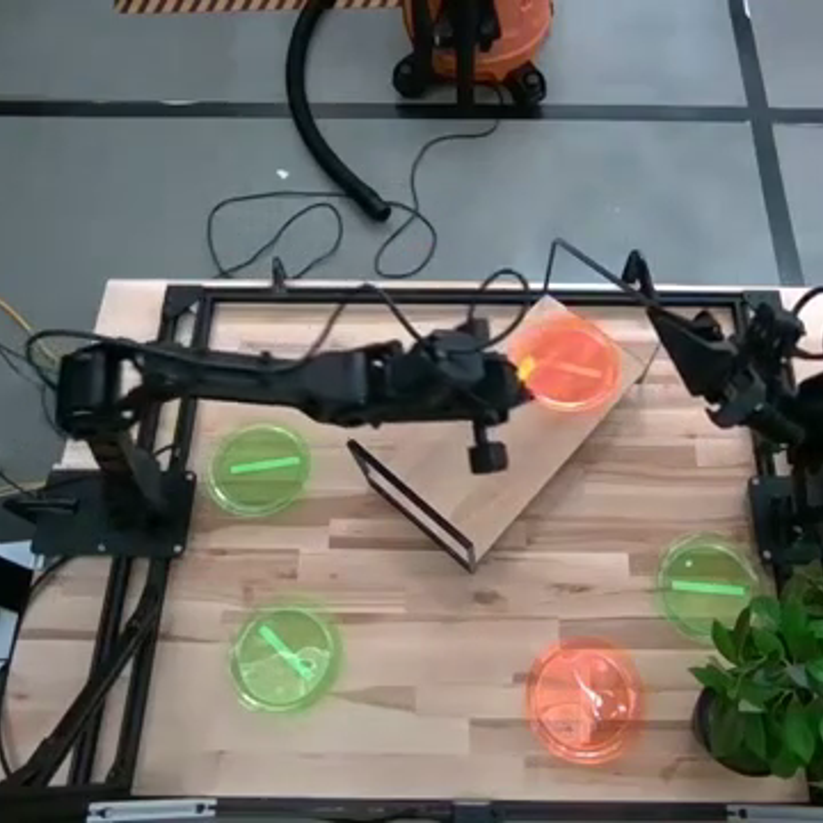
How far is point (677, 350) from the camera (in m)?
0.694
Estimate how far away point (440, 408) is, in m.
0.808
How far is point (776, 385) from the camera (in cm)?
71.3
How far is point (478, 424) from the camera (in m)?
0.855
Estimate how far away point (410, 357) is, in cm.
73.2
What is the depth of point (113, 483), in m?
0.873
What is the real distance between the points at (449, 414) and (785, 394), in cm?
35.1
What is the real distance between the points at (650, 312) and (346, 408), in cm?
32.0
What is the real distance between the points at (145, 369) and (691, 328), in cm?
52.9
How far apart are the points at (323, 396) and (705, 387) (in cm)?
37.1
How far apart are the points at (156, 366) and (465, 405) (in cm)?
32.2
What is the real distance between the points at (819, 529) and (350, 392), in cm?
61.1
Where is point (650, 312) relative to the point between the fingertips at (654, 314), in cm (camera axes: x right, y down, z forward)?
-0.1, -0.4, 1.3
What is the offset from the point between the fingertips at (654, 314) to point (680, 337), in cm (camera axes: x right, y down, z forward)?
1.9, 2.4, -1.6
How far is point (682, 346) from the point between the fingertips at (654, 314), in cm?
4.2
